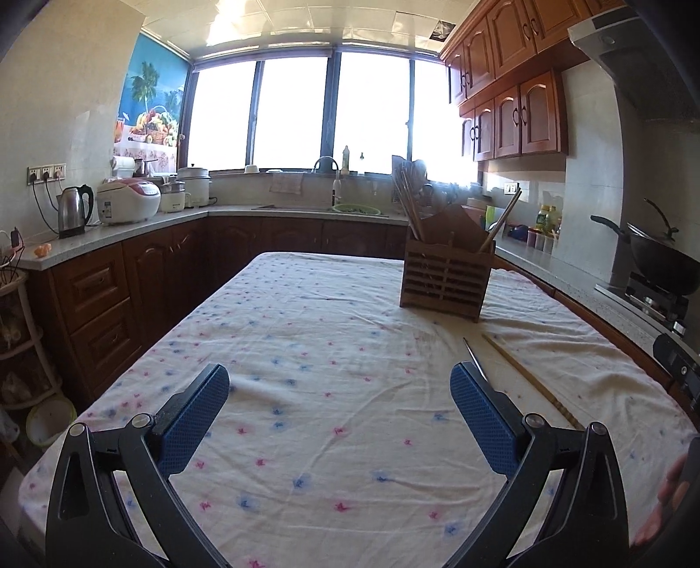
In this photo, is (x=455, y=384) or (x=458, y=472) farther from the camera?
(x=458, y=472)

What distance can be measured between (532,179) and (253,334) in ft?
5.821

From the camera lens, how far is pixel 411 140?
1.918m

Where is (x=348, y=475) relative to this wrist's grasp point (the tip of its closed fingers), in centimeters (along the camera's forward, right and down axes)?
(2.7, 0.9, 9.9)

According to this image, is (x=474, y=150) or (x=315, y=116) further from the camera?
(x=315, y=116)

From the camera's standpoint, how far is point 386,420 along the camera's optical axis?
0.212 meters

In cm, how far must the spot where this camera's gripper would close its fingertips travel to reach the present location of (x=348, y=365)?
16.6

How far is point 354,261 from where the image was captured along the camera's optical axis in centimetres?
69.7

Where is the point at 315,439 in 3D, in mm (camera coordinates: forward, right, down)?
(188, -17, 120)

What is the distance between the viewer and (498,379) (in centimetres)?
26.4

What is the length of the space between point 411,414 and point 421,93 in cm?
243.4

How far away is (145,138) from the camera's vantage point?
1.429 m

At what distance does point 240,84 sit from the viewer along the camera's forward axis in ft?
5.850

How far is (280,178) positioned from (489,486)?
2069 millimetres

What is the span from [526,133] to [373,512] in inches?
59.32

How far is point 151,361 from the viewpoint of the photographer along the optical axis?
0.246 meters

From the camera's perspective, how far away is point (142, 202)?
951 mm

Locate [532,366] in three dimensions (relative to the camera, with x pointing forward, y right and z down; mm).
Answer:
(281, 262, 107)

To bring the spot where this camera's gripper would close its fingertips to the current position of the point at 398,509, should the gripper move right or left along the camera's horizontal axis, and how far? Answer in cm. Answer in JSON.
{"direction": "right", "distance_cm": 4.1}

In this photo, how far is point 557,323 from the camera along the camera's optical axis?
401 mm

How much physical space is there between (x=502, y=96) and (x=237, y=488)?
184.3 cm

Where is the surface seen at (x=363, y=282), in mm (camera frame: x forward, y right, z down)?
(560, 55, -10)

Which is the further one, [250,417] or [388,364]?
[388,364]

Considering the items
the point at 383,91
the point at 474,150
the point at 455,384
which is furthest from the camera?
the point at 383,91

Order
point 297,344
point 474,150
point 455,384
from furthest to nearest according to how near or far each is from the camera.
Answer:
point 474,150 → point 297,344 → point 455,384

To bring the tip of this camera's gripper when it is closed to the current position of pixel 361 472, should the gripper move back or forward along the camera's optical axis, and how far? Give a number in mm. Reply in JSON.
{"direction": "forward", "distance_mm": 30}

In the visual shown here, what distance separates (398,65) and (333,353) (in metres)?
2.473
